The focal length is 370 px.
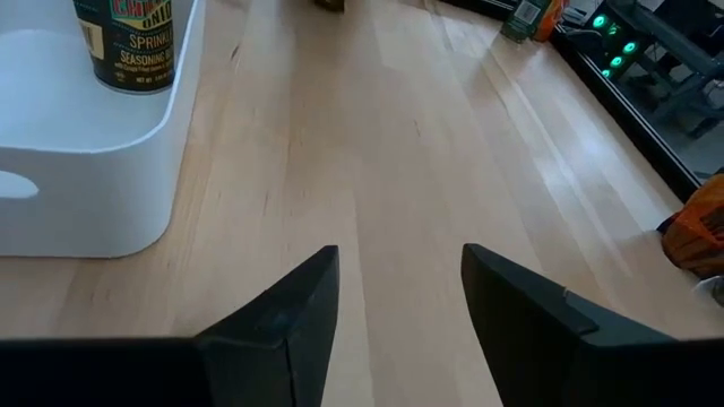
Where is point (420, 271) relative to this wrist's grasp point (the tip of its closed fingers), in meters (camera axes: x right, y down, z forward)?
(0.027, 0.025, 0.122)

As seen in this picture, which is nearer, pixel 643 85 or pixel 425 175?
pixel 425 175

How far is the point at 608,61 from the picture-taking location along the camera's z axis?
2786 mm

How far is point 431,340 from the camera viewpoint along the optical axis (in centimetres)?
20.3

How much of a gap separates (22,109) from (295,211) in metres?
0.17

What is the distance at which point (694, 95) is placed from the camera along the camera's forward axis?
259.4 cm

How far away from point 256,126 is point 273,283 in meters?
0.13

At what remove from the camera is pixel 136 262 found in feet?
0.59

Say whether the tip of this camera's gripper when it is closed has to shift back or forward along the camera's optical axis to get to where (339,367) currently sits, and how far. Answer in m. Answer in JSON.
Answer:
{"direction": "forward", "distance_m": 0.070}

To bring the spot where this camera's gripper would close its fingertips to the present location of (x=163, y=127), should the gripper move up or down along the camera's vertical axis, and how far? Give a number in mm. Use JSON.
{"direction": "up", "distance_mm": 48}

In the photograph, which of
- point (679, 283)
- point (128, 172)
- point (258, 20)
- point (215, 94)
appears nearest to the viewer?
point (128, 172)

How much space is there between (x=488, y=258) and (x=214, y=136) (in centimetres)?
21.2

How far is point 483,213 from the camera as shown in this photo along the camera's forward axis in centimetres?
28.5

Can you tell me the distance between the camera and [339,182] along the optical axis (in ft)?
0.85

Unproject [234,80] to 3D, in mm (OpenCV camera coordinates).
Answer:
(-100, -98, 294)

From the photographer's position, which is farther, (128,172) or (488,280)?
(128,172)

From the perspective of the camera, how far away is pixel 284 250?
0.21 metres

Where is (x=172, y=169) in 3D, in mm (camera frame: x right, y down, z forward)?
(-92, -16, 179)

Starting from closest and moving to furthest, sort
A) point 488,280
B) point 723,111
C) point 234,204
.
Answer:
point 488,280
point 234,204
point 723,111

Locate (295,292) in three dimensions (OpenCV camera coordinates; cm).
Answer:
(-1.3, 1.8, 7.6)

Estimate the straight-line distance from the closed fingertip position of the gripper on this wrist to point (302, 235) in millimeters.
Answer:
121

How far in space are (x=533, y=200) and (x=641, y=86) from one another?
3.41 m

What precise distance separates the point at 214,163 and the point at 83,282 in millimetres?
97

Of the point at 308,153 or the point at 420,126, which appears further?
the point at 420,126

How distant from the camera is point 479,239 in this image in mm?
266

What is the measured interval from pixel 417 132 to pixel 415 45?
172 millimetres

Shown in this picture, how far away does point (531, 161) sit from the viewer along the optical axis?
1.170 ft
